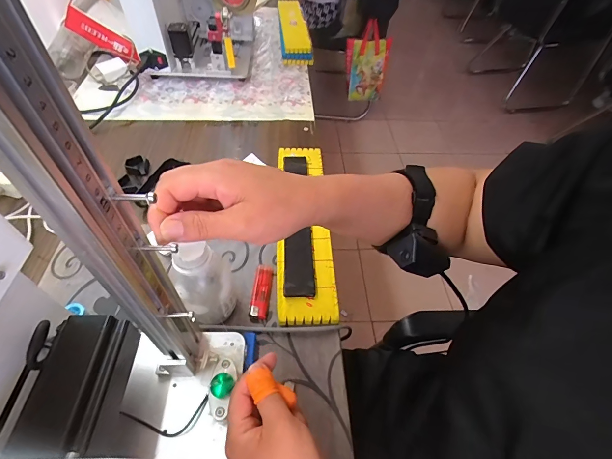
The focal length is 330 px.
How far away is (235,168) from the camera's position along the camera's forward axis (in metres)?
0.246

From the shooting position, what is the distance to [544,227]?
0.852 feet

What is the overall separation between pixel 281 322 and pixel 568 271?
298 mm

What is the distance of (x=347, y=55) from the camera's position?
1.404 m

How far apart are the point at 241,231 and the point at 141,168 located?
432 millimetres

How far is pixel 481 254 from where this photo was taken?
37.0cm

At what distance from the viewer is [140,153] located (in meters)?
0.603

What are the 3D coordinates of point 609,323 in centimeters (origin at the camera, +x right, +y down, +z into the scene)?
(18.1, 5.6, 19.6)

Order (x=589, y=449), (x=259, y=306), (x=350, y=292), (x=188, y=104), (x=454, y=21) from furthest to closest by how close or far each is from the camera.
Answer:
(x=454, y=21) → (x=350, y=292) → (x=188, y=104) → (x=259, y=306) → (x=589, y=449)

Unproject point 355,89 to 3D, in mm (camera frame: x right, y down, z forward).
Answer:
(222, -631, 1481)

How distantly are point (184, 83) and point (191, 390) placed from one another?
0.674 m

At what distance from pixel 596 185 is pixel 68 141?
12.63 inches

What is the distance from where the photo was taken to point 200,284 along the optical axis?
0.360m

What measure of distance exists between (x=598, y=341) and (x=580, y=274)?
4.6 centimetres

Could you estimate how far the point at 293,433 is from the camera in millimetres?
255

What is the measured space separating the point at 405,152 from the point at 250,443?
1490 millimetres

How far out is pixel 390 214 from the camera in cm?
31.5

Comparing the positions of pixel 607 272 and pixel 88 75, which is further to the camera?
pixel 88 75

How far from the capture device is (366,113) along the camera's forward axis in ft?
5.368

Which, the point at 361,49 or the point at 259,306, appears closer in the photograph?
the point at 259,306

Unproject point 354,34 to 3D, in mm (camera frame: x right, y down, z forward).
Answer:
(213, -859, 1450)

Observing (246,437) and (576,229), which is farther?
(246,437)

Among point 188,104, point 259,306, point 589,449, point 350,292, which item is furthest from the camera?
point 350,292
